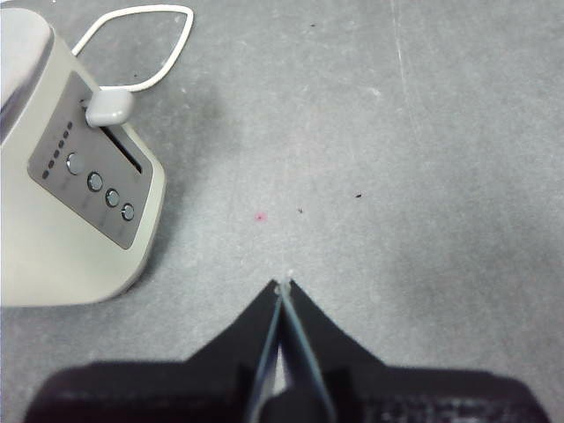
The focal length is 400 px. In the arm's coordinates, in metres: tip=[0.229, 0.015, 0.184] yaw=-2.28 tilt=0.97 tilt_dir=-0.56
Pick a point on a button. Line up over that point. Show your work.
Button: pixel (75, 162)
Spot straight below the gripper: (339, 383)
Offset right in the image ≈ -0.146 m
Offset up in the image ≈ 0.112 m
Image right, in the arm's axes = (cos(yaw), sin(yaw)) = (cos(-2.28), sin(-2.28)) = (-0.651, -0.759)
Image up, in the arm's axes = (-sin(yaw), cos(yaw)) = (0.759, -0.651)
Move = offset right × image right + offset up × image up = -0.146 × (-0.651, -0.759) + 0.112 × (0.759, -0.651) = (0.180, 0.038) m
Target = tip + move = (0.229, 0.015) + (0.180, 0.038) = (0.409, 0.053) m
Length of the move = √(0.180² + 0.038²) = 0.184 m
Lined up already (within 0.02 m)? 0.184 ≥ 0.02, so no
